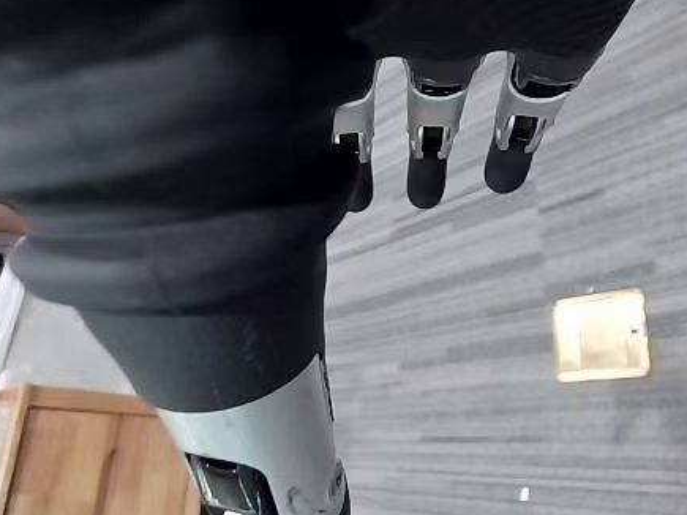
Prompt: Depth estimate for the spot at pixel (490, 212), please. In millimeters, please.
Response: Somewhere near 808 millimeters.

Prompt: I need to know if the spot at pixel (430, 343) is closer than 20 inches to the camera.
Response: No.

